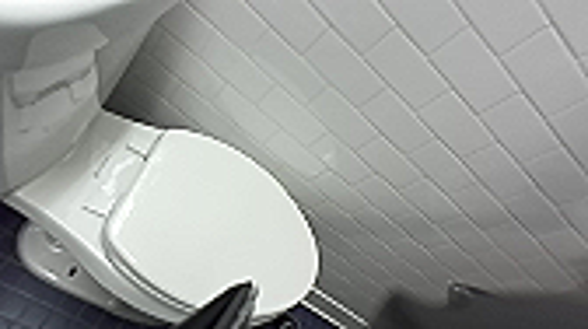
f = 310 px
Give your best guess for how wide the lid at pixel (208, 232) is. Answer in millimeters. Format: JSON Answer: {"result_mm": 392}
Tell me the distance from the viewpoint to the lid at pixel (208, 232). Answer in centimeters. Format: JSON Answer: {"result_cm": 58.5}
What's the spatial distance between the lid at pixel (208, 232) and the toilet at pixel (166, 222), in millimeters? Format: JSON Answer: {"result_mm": 79}
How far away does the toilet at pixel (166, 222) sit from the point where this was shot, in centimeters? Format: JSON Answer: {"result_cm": 54.4}
